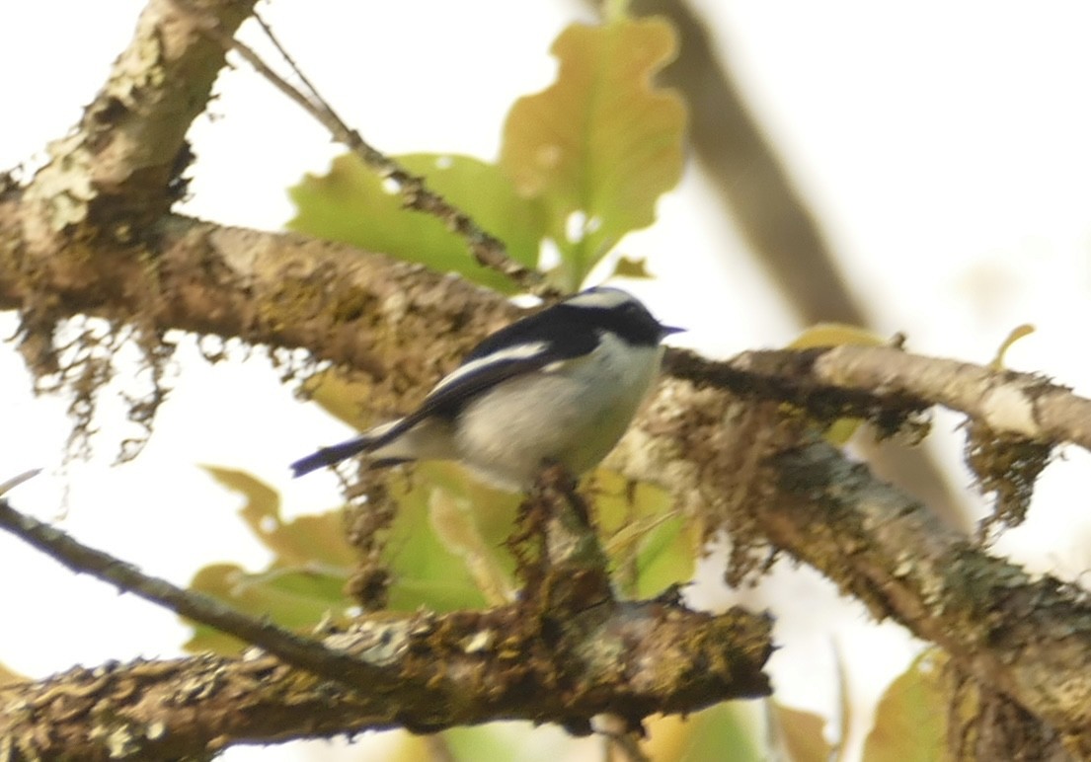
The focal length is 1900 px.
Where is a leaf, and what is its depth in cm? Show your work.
Pixel: (598, 138)
Opposite edges: (565, 287), (629, 19)
Size in pixels = sqrt((629 - 565)^2 + (287 - 19)^2) = 276 px
Physical size ≈ 7.5 cm
Depth = focal length * physical size / size in pixels = 1900 * 7.5 / 276 = 51.6 cm
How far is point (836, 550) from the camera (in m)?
0.428
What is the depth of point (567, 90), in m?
0.511
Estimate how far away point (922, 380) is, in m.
0.418
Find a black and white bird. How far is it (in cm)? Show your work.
Pixel: (530, 395)
Opposite edges: (294, 473), (681, 330)
Size in pixels = sqrt((681 - 294)^2 + (473 - 330)^2) = 413 px
Physical size ≈ 10.1 cm
Depth = focal length * physical size / size in pixels = 1900 * 10.1 / 413 = 46.5 cm
